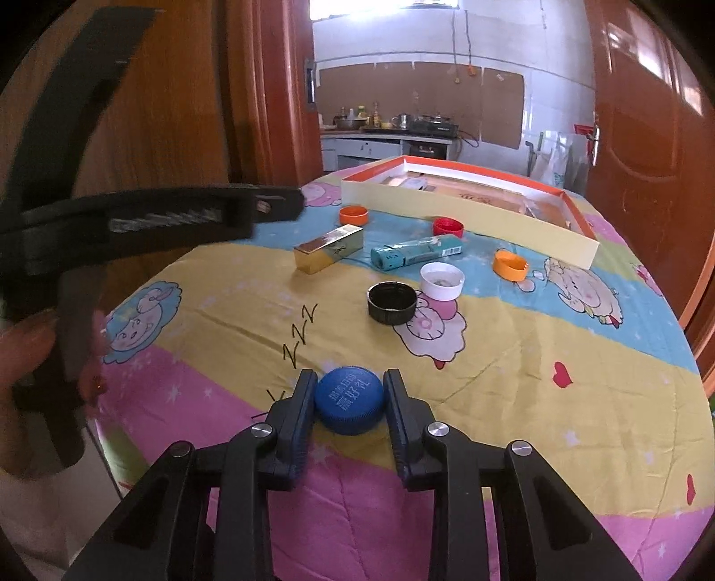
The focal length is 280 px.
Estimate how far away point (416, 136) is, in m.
1.514
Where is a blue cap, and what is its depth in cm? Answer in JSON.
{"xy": [348, 394], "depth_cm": 10.5}
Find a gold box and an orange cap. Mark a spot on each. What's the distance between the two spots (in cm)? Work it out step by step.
Gold box: at (313, 255), depth ≈ 19.8 cm
Orange cap: at (351, 214), depth ≈ 27.9 cm
Gap in the image plane ≈ 6.5 cm
Depth gap = 27.9 - 19.8 = 8.1 cm
Straight-line distance = √(gap in the image plane² + depth gap²) = √(6.5² + 8.1²) = 10.4 cm
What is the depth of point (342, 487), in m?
0.089
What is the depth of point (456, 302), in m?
0.172
